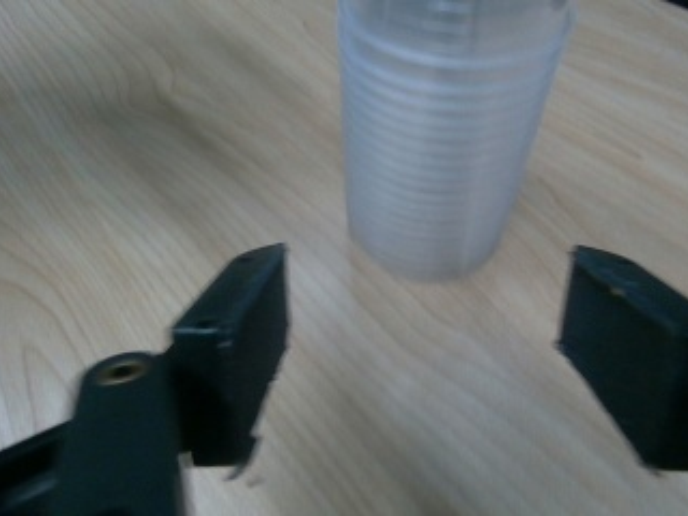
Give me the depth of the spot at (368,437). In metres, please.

around 0.158 meters

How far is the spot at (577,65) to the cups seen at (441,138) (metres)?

around 0.223 meters

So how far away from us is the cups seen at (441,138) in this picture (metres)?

around 0.136 meters

